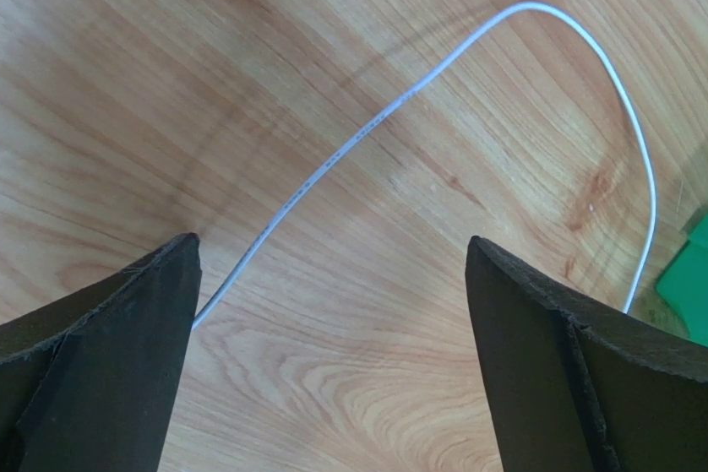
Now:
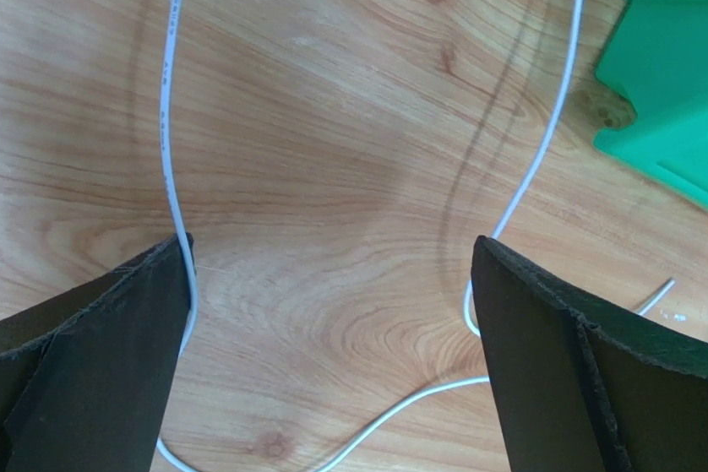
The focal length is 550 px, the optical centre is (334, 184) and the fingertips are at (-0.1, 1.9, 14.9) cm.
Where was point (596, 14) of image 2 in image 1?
[666, 246]
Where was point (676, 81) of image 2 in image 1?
out of view
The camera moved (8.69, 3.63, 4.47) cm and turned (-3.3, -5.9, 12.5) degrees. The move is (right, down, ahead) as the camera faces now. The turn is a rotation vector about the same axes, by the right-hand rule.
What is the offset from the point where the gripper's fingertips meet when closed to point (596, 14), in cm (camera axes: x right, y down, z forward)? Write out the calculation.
In image 1: (666, 246)
Lens distortion: small
Corrected for the turn = (666, 246) rotated by (3.3, 5.9, -12.5) degrees = (751, 133)
Shift in x = 751 - 596 = 155 px
Pixels from centre = 751 - 334 = 417 px
Depth = (focal length * move right - pixels from centre * move ahead) / shift = (550 * 8.69 - 417 * 4.47) / 155 = (4779.5 - 1863.99) / 155 = 2915.51 / 155 = 18.8 cm
Right of the camera = (x - centre x) * depth / focal length = (596 - 334) * 18.8 / 550 = 9.0 cm
Down from the camera = (y - centre y) * depth / focal length = (14 - 184) * 18.8 / 550 = -5.8 cm
From the fingertips = (right, down, depth) - fingertips = (9.0, -5.8, 18.8) - (-0.1, 1.9, 14.9) = (9.1, -7.7, 3.9) cm
Between the fingers? no
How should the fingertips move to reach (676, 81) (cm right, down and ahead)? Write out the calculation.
In image 1: out of view, so can't triangulate
Depth by eye: about 15.8 cm
Right of the camera = (x - centre x) * depth / focal length = (676 - 334) * 15.8 / 550 = 9.8 cm
Down from the camera = (y - centre y) * depth / focal length = (81 - 184) * 15.8 / 550 = -3.0 cm
From the fingertips = (right, down, depth) - fingertips = (9.8, -3.0, 15.8) - (-0.1, 1.9, 14.9) = (9.9, -4.9, 0.9) cm
Between the fingers? no
